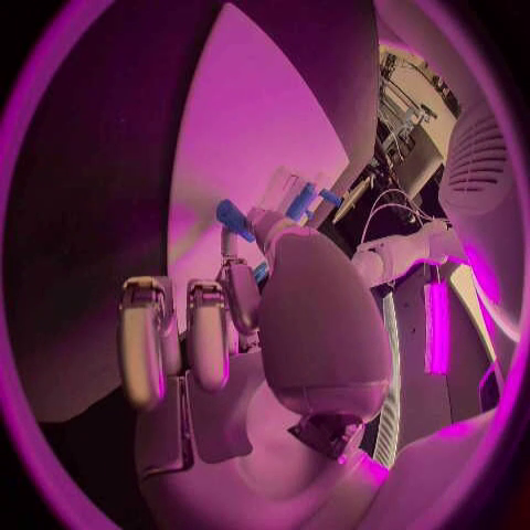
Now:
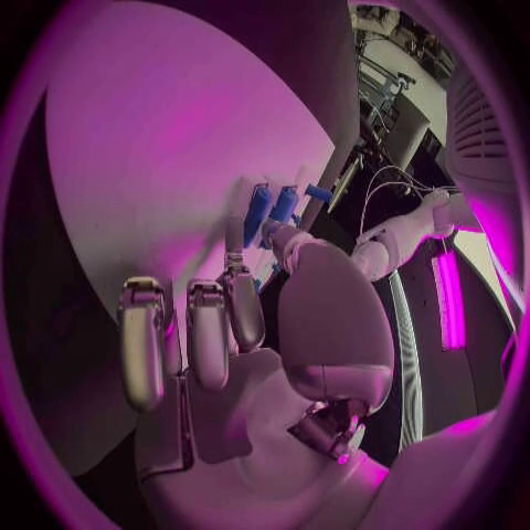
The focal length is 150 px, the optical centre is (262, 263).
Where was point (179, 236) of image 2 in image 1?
[234, 195]
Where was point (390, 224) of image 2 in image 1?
[388, 240]
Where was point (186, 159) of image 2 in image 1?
[256, 143]
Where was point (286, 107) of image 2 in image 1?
[319, 125]
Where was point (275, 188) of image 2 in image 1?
[301, 182]
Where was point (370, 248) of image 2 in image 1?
[368, 257]
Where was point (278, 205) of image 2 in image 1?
[301, 196]
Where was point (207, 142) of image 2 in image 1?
[269, 136]
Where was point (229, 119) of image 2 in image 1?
[284, 125]
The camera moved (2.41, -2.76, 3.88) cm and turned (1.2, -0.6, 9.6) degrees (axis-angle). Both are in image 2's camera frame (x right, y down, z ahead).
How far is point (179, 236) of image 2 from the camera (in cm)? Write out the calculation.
Match in image 1: (234, 195)
Lens distortion: too large to triangulate
Depth ~ 9.2 cm
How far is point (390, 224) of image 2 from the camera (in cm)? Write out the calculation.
Match in image 1: (388, 240)
Lens distortion: too large to triangulate
Depth ~ 32.2 cm
